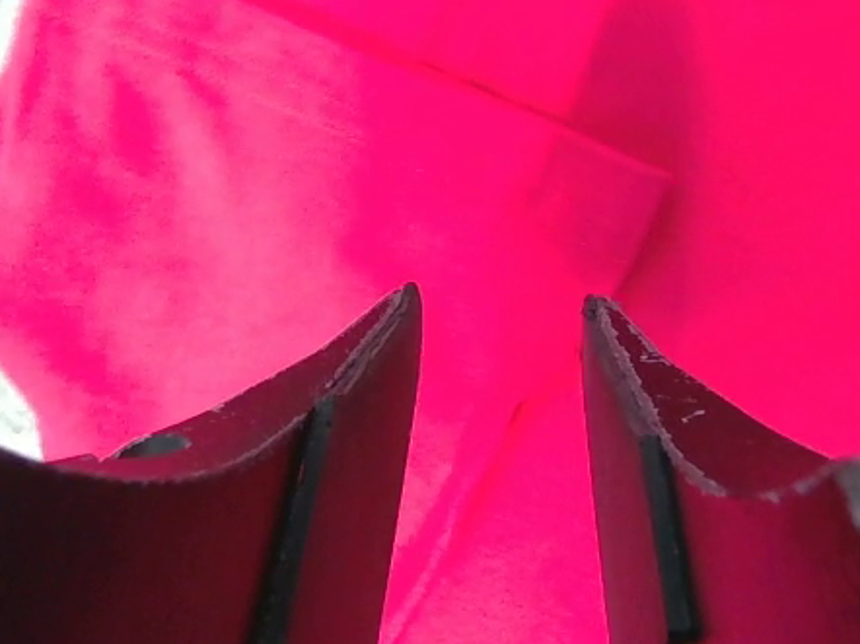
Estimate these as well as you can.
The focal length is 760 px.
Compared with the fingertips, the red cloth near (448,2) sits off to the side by 1.5 centimeters left.
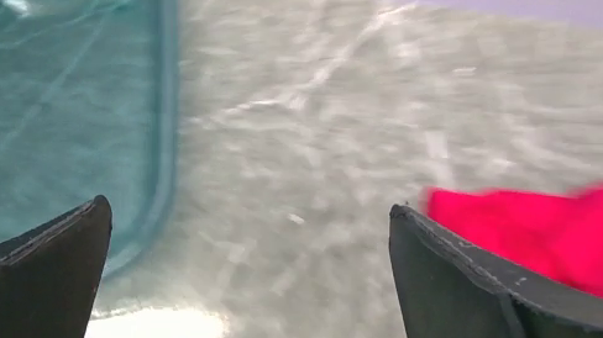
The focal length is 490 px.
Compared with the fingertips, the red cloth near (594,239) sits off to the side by 28.0 centimeters right.
